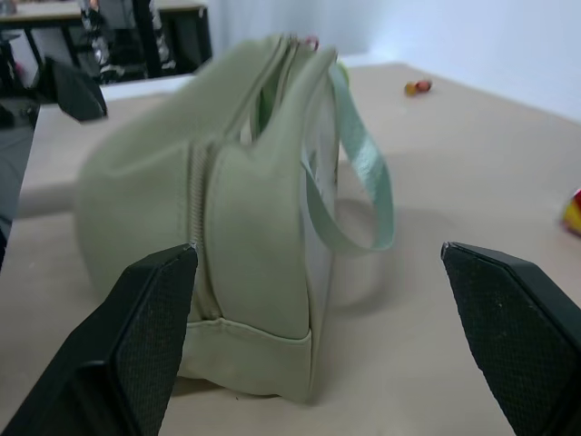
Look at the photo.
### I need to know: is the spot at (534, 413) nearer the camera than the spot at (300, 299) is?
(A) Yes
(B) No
A

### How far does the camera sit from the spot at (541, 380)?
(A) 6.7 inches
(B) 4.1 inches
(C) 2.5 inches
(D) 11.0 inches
C

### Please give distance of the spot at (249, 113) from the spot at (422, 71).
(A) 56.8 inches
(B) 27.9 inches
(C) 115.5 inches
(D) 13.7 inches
B

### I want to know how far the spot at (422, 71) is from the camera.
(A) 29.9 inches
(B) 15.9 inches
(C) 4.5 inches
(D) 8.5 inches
A

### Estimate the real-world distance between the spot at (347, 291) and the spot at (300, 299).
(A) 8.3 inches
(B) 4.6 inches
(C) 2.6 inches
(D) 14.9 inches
B

